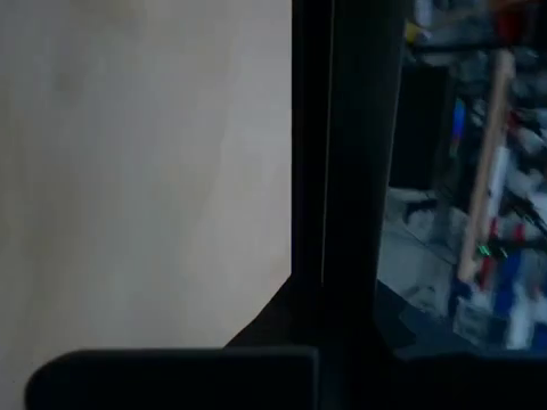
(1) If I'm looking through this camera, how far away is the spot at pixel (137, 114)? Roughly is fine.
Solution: about 16 cm
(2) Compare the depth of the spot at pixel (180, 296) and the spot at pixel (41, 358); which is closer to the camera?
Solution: the spot at pixel (41, 358)
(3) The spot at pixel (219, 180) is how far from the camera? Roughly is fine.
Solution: about 21 cm
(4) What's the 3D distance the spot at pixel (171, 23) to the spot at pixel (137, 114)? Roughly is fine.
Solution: about 5 cm
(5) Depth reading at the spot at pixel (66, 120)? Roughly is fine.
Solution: about 14 cm
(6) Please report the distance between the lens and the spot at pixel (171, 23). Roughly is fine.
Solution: about 17 cm
